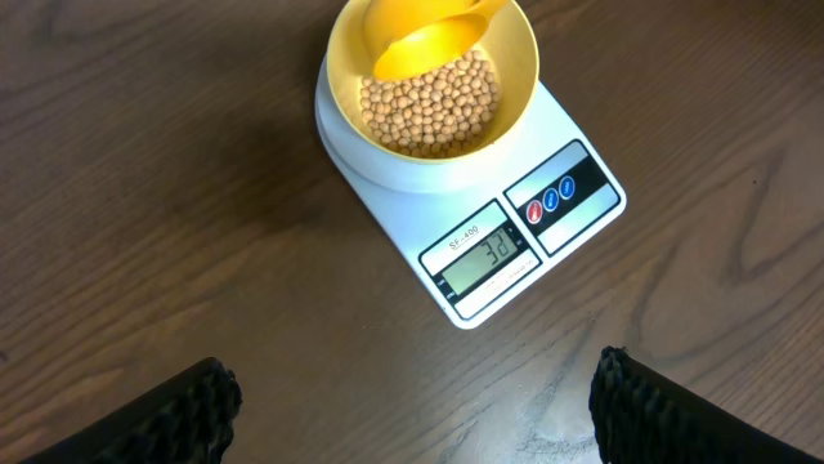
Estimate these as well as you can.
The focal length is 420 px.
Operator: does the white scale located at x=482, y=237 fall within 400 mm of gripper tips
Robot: yes
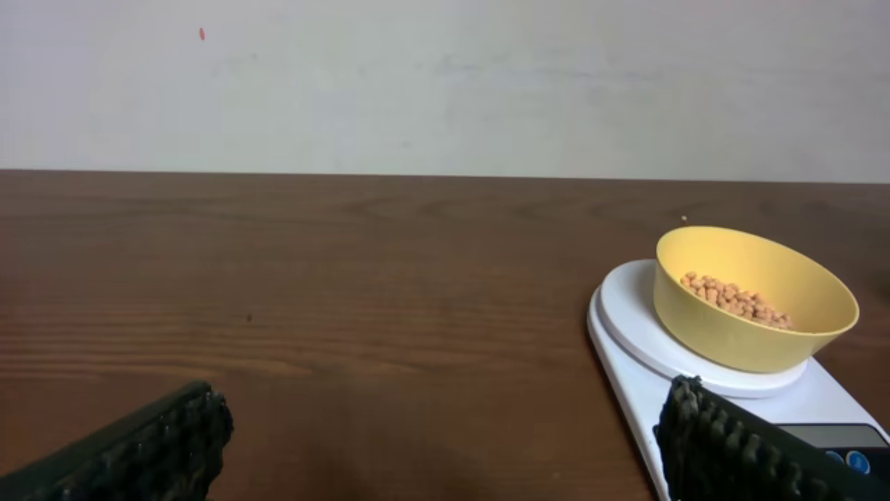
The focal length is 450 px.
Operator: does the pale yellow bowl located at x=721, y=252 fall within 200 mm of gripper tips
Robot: no
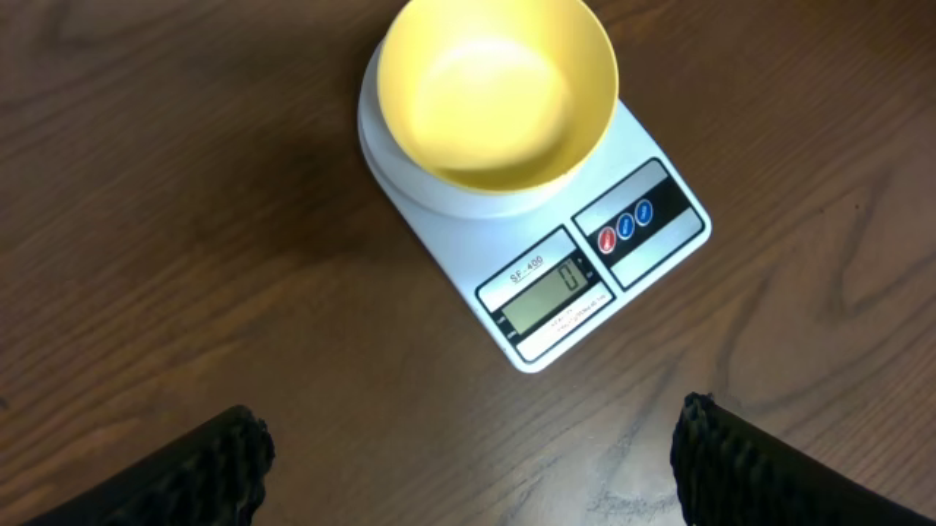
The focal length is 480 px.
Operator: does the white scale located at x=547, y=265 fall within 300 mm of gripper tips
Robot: yes
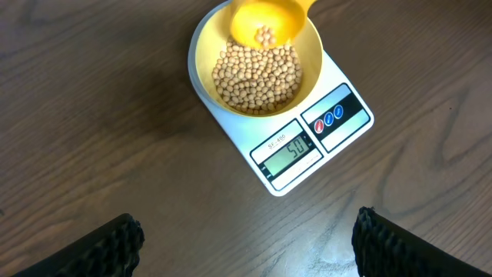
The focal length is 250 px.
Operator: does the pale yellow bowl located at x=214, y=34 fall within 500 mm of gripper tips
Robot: yes
